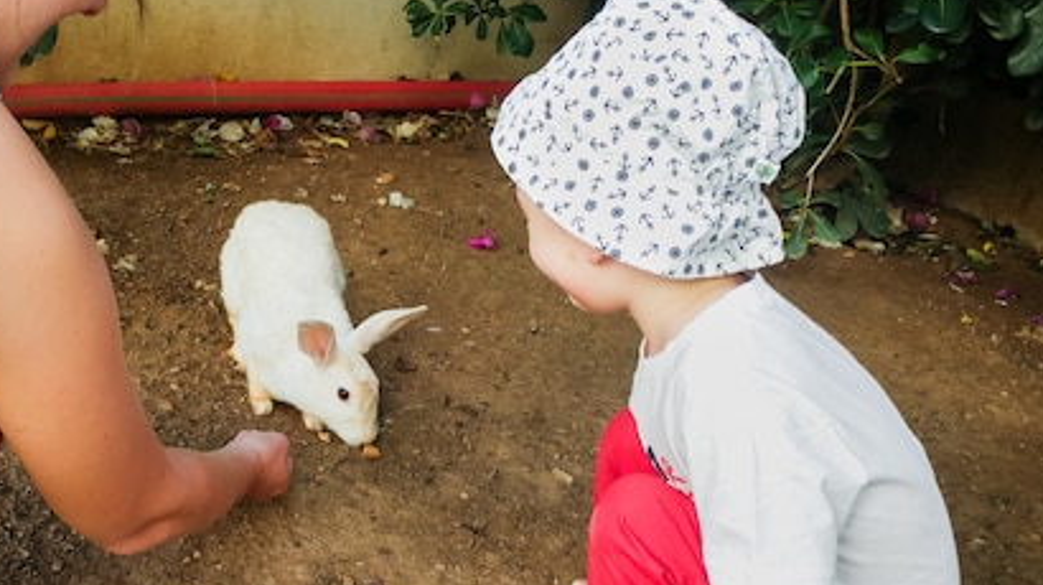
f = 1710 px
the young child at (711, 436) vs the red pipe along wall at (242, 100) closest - the young child
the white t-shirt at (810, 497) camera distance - 114.2cm
